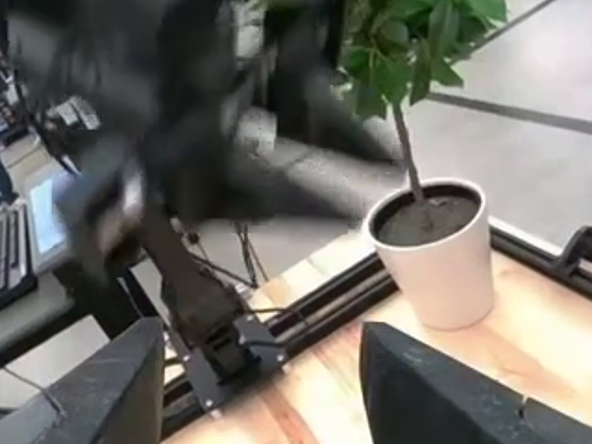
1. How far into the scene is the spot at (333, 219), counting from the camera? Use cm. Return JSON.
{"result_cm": 26.1}
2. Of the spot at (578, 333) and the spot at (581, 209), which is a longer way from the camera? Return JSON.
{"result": "spot at (581, 209)"}
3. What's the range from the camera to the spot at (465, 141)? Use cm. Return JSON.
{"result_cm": 307.4}
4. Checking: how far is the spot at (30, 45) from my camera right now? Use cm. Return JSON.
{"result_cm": 29.1}
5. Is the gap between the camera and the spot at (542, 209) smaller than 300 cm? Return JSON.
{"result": true}
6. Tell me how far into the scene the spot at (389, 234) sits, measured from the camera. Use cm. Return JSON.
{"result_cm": 74.0}
